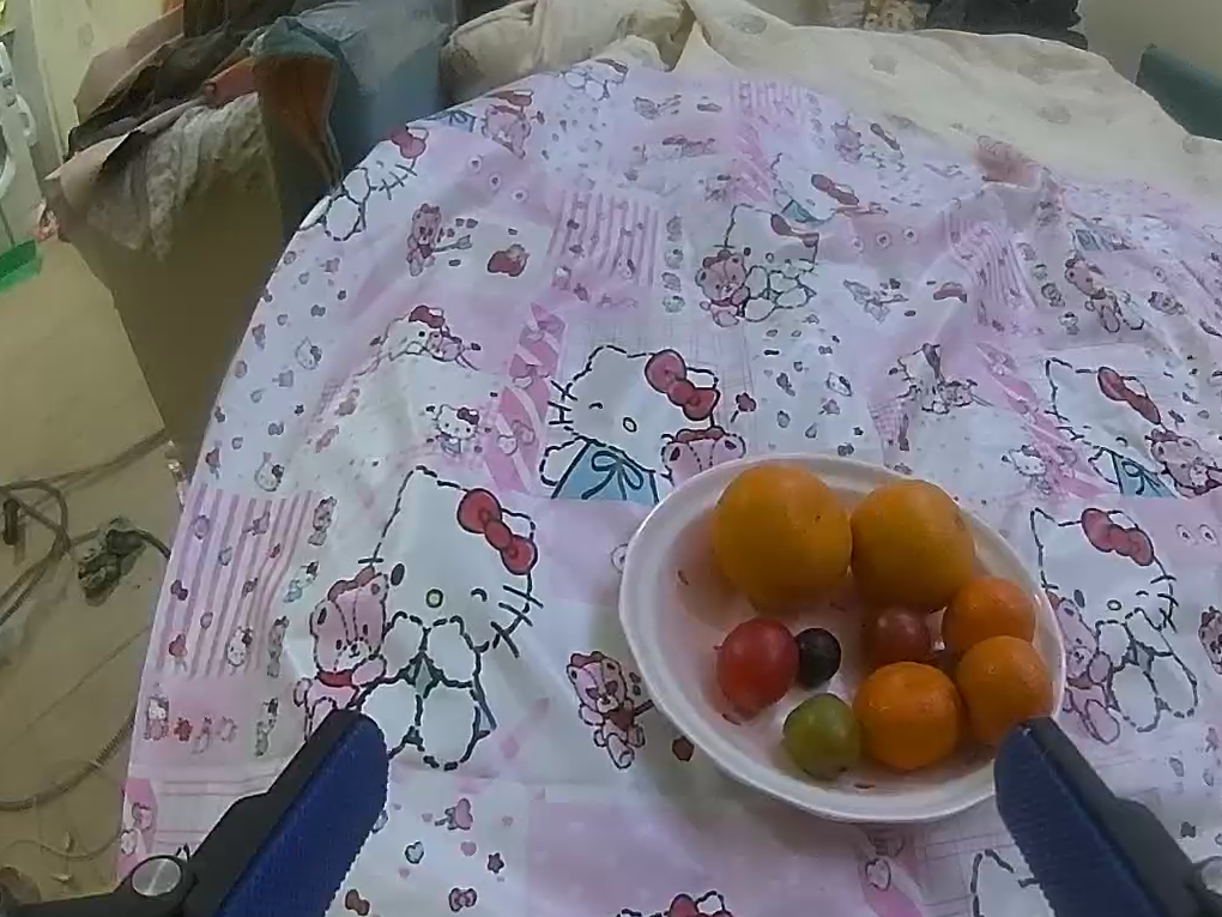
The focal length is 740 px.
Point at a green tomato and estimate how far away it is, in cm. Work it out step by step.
Pixel: (820, 734)
Edges: (792, 758), (854, 714)
Size in the image = sqrt((854 - 792)**2 + (758 - 714)**2) = 76 px
Real size ~ 2.8 cm
Depth = focal length * real size / size in the image = 740 * 2.8 / 76 = 27.3 cm
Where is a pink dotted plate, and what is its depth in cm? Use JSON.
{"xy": [681, 609], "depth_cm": 31.6}
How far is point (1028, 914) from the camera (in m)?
0.23
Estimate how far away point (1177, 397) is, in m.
0.46
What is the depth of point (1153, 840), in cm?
6.9
